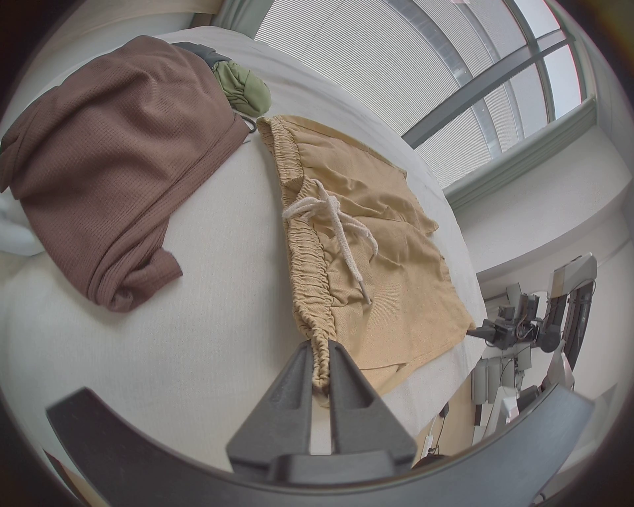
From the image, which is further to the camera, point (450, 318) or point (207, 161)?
point (450, 318)

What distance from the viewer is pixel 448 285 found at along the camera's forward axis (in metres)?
0.362

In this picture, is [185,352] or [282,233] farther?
[282,233]

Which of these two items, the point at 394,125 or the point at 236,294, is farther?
the point at 394,125

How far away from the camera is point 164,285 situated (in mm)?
90

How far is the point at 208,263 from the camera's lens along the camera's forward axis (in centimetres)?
12.0

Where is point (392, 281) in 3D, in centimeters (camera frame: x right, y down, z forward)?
(10.5, 3.8, 22.7)

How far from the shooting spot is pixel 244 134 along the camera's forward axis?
179 millimetres

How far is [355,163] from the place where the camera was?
11.42 inches

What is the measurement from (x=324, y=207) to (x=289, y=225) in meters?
0.036

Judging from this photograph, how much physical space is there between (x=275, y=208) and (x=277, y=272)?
0.234 ft

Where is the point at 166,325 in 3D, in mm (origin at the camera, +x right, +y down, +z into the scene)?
(-102, 48, 86)

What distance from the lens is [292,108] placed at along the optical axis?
0.285 meters

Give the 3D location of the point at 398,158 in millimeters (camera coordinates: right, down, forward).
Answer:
(327, -386, 594)

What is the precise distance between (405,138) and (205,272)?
1.649 metres

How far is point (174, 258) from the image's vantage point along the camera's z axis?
3.75 inches

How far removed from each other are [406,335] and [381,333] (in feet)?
0.195

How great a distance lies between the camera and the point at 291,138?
0.623 feet

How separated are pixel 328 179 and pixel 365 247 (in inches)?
3.56

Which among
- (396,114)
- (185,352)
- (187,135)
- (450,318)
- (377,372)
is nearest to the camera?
(185,352)

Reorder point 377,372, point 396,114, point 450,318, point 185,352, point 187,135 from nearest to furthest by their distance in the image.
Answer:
point 185,352 < point 187,135 < point 377,372 < point 450,318 < point 396,114

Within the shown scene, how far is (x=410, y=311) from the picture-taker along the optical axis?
0.233 metres

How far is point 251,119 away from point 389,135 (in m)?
0.833
